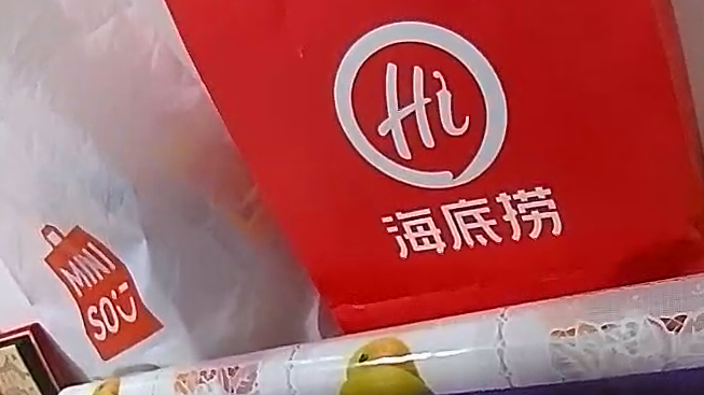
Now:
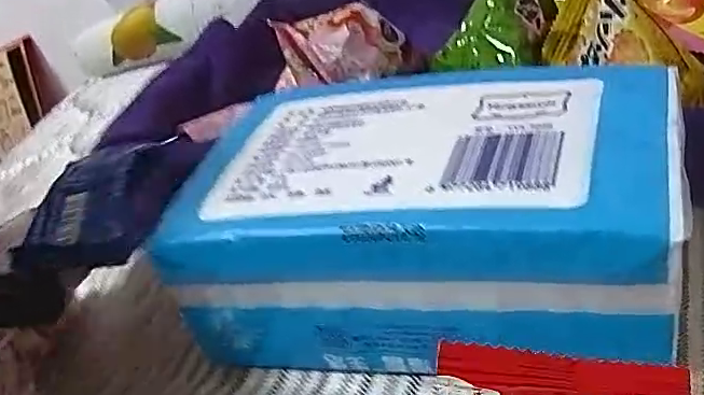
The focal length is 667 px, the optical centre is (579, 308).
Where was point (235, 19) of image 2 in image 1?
out of view
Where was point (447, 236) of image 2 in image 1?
out of view
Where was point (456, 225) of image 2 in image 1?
out of view
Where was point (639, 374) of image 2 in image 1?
out of view
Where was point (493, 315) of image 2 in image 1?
out of view
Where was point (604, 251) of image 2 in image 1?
out of view
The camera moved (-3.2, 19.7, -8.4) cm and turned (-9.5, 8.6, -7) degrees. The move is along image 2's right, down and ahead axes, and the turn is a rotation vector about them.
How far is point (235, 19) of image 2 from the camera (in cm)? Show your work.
Match in image 1: out of view, so can't triangulate
Estimated depth ~ 40.5 cm
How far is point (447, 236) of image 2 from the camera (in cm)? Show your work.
Match in image 1: out of view, so can't triangulate
Estimated depth ~ 15.6 cm
